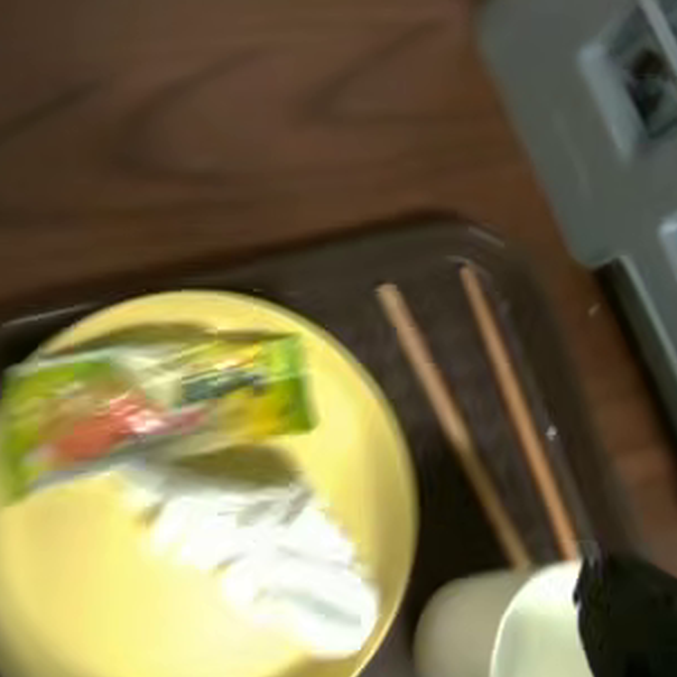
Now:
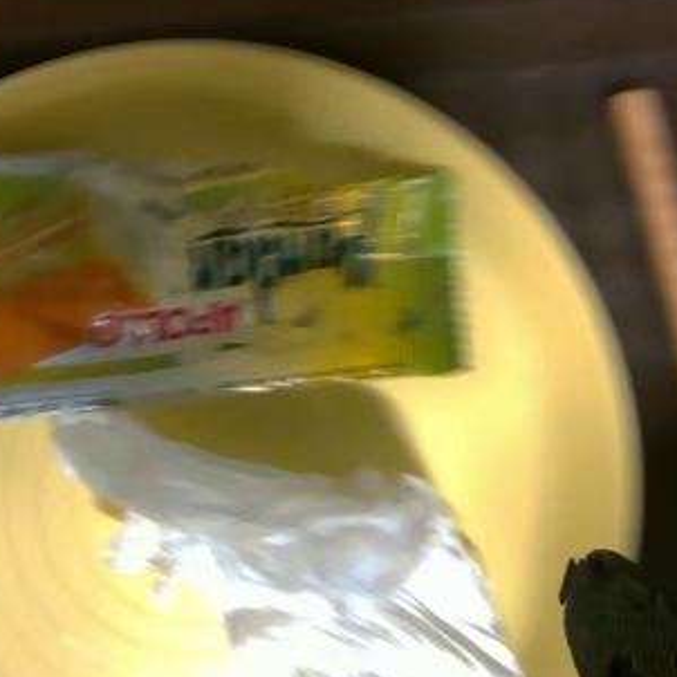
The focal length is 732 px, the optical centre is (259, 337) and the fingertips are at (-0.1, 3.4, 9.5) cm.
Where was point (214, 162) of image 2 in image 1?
[182, 344]
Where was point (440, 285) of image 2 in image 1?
[298, 390]
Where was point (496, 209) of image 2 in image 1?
[322, 350]
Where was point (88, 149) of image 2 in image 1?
[124, 346]
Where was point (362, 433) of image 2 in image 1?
[269, 461]
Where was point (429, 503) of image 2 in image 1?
[308, 492]
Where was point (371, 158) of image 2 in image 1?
[257, 333]
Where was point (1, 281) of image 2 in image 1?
[89, 410]
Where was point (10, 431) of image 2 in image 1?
[99, 480]
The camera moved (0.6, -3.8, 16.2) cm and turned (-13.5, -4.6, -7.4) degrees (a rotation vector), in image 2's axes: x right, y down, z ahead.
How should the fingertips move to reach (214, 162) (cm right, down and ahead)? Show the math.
Match in image 1: (182, 344)
Lens distortion: small
With the camera's turn undone = (182, 344) rotated by (13.5, 4.6, 7.4) degrees = (251, 163)
Disparity in x = 251 - 214 = 37 px
Pixels from centre = 251 - 259 = -8 px
Depth = (focal length × move right - pixels from centre × move ahead) / disparity = (732 × 0.6 - (-8) × 16.2) / 37 = (439.2 - (-129.6)) / 37 = 568.8 / 37 = 15.4 cm
Right of the camera = (x - centre x) × depth / focal length = (214 - 259) × 15.4 / 732 = -0.9 cm
Down from the camera = (y - centre y) × depth / focal length = (162 - 337) × 15.4 / 732 = -3.7 cm
From the fingertips = (right, down, depth) - fingertips = (-0.9, -3.7, 15.4) - (-0.1, 3.4, 9.5) = (-0.8, -7.1, 5.9) cm
Would the fingertips close on that exact spot? no
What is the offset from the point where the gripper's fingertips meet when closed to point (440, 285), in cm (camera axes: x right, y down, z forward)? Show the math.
Match in image 1: (298, 390)
Lens distortion: small
With the camera's turn undone = (298, 390) rotated by (13.5, 4.6, 7.4) degrees = (362, 225)
Disparity in x = 362 - 440 = -78 px
Pixels from centre = 362 - 259 = 103 px
Depth = (focal length × move right - pixels from centre × move ahead) / disparity = (732 × 0.6 - 103 × 16.2) / (-78) = (439.2 - 1668.6) / (-78) = -1229.4 / (-78) = 15.8 cm
Right of the camera = (x - centre x) × depth / focal length = (440 - 259) × 15.8 / 732 = 3.9 cm
Down from the camera = (y - centre y) × depth / focal length = (285 - 337) × 15.8 / 732 = -1.1 cm
From the fingertips = (right, down, depth) - fingertips = (3.9, -1.1, 15.8) - (-0.1, 3.4, 9.5) = (4.0, -4.5, 6.3) cm
Would the fingertips close on that exact spot? no
